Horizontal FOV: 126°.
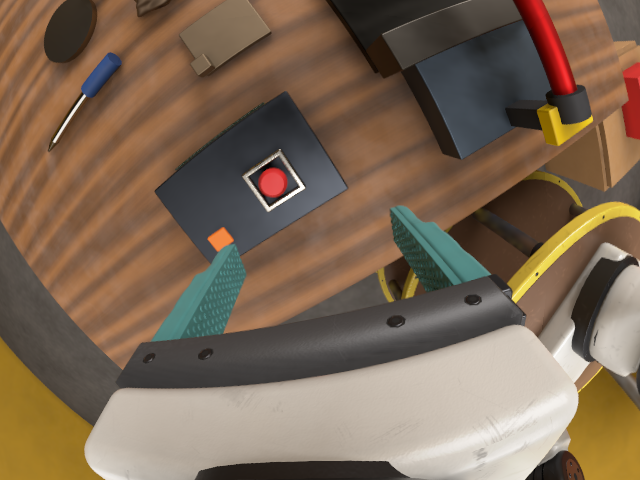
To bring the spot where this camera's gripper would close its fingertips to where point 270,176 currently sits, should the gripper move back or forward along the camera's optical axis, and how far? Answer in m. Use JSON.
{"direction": "forward", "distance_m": 0.082}

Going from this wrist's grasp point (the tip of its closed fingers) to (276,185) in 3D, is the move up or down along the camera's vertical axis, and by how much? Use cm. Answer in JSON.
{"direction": "up", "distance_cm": 5.4}

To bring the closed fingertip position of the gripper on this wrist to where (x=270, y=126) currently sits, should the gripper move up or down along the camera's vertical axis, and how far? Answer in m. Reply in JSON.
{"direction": "up", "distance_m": 0.113}

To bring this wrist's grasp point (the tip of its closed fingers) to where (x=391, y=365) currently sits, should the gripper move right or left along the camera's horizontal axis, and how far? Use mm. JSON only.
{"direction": "right", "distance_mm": 18}

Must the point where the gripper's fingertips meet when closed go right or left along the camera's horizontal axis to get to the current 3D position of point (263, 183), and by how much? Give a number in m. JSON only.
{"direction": "left", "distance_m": 0.051}

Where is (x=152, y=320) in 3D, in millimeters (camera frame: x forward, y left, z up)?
(418, 280, -135)

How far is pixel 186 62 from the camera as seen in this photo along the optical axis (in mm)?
277

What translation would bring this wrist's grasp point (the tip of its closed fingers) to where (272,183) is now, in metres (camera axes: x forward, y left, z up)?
(0.085, 0.042, 0.056)

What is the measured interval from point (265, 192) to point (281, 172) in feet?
0.08

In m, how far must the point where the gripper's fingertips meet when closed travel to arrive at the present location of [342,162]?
0.18

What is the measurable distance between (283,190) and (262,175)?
0.03 m

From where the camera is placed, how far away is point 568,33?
26.1cm

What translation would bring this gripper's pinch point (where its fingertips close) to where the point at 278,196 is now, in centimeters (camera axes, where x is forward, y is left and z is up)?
(11.1, 4.0, 4.7)

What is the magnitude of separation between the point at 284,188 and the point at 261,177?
0.03m

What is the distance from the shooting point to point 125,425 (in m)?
0.05

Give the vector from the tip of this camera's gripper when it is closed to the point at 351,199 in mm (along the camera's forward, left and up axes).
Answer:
(174, -43, 52)

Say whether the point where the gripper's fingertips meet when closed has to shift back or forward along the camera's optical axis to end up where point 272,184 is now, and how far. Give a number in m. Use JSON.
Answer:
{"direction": "forward", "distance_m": 0.085}

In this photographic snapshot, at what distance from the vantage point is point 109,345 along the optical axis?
1.445 ft

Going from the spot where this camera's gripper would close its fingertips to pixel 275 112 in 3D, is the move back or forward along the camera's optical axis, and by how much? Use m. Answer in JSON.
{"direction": "forward", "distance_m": 0.077}

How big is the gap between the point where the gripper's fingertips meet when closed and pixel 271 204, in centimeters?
12.2
